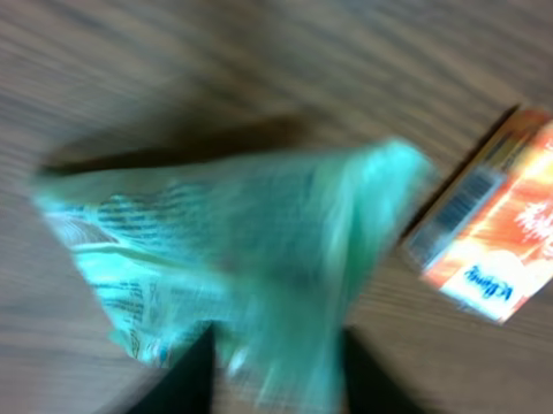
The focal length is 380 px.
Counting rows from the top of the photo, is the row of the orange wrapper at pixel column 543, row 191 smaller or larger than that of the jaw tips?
The row number is smaller for the orange wrapper at pixel column 543, row 191.
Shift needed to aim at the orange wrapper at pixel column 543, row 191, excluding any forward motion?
The move is 9.2 centimeters right and 2.1 centimeters up.
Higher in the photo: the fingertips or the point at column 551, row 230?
The point at column 551, row 230 is higher in the photo.
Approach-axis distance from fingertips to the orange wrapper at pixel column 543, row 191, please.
I'd say 5.0 centimeters.
